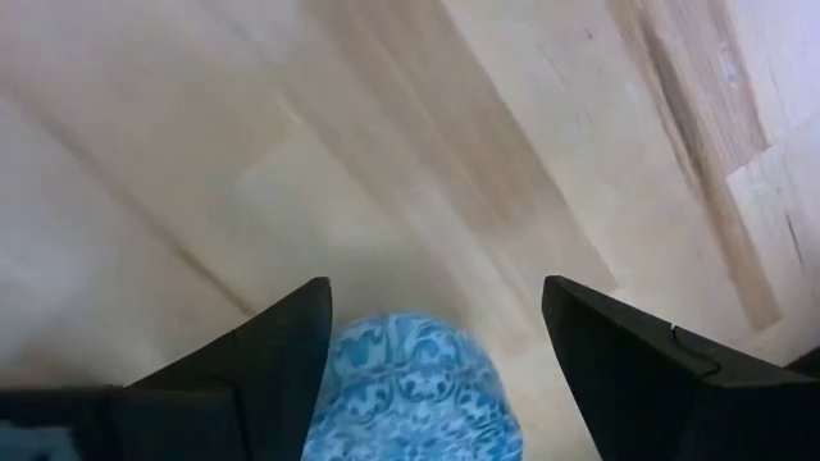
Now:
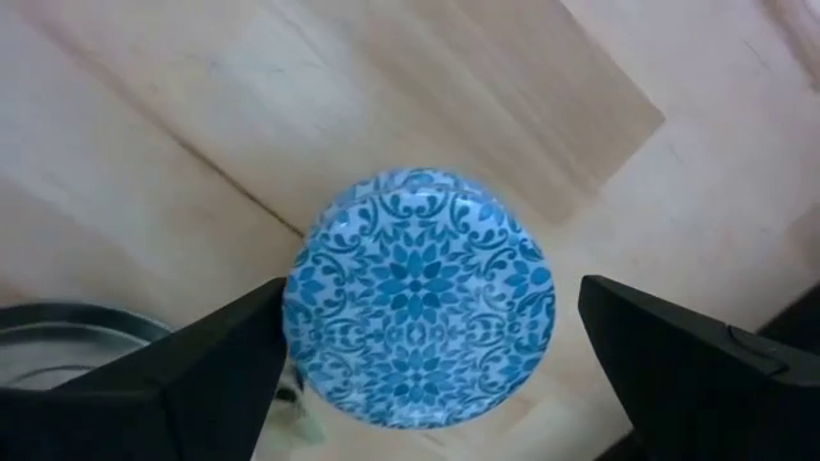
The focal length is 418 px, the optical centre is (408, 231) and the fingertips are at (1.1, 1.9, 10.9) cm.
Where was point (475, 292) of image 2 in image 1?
[461, 458]
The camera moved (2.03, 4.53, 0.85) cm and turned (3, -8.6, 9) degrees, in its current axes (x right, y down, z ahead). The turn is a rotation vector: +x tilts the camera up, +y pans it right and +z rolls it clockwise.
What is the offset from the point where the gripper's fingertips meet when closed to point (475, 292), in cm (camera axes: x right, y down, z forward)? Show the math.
Same point in image 1: (461, 458)
Lens distortion: small
With the camera's turn undone = (461, 458) rotated by (-3, 8.6, -9) degrees = (569, 480)
Disparity in y = 480 - 292 = 188 px
Pixels from centre = 480 - 231 = 249 px
Depth = (focal length × move down - pixels from centre × move ahead) / disparity = (418 × 4.53 - 249 × 0.85) / 188 = (1893.54 - 211.65) / 188 = 1681.89 / 188 = 8.9 cm
Right of the camera = (x - centre x) × depth / focal length = (475 - 408) × 8.9 / 418 = 1.4 cm
Down from the camera = (y - centre y) × depth / focal length = (292 - 231) × 8.9 / 418 = 1.3 cm
From the fingertips = (right, down, depth) - fingertips = (1.4, 1.3, 8.9) - (1.1, 1.9, 10.9) = (0.3, -0.6, -2.0) cm
Between the fingers? maybe
